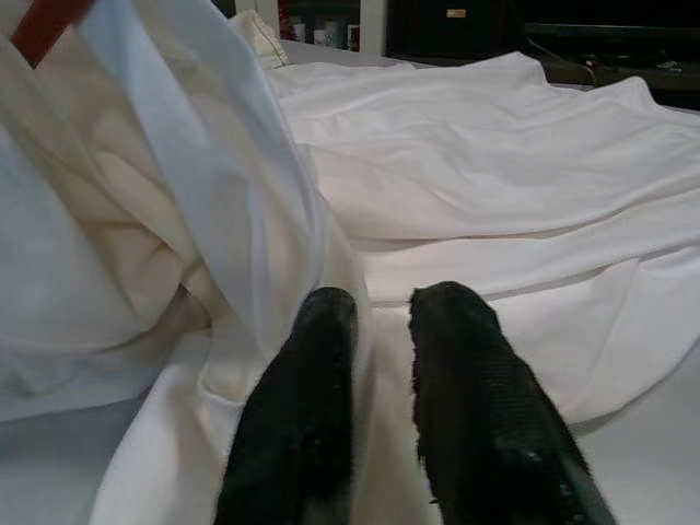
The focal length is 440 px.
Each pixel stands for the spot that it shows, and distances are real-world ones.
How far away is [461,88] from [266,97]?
0.38 meters

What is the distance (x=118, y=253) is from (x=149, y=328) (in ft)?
0.09

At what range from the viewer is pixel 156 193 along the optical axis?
0.423 feet

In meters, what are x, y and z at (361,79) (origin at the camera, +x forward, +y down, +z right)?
(0.404, -0.163, 0.013)

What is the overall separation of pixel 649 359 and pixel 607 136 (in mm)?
273

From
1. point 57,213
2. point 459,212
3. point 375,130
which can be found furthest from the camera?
point 375,130

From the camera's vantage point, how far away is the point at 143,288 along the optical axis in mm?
139

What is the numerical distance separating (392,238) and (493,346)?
14.7cm

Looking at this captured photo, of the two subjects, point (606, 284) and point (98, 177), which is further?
point (606, 284)

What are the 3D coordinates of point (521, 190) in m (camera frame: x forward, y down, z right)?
(0.270, -0.040, 0.108)

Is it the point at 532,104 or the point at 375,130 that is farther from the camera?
the point at 532,104

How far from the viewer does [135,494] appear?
0.12 metres

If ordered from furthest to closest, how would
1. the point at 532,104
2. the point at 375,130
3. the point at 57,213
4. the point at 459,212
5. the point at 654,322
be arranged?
the point at 532,104 → the point at 375,130 → the point at 459,212 → the point at 654,322 → the point at 57,213

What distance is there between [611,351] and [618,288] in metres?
0.04

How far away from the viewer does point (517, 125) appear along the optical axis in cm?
38.6

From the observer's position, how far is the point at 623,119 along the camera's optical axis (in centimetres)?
40.2

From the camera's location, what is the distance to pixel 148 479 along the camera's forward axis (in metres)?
0.12

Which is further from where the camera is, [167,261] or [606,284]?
[606,284]

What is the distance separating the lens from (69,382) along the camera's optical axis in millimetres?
151

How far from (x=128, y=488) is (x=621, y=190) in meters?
0.30

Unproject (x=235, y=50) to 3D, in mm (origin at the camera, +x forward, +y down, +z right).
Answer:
(110, -52, -28)

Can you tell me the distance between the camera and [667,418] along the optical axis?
153 mm

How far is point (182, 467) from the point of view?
129mm
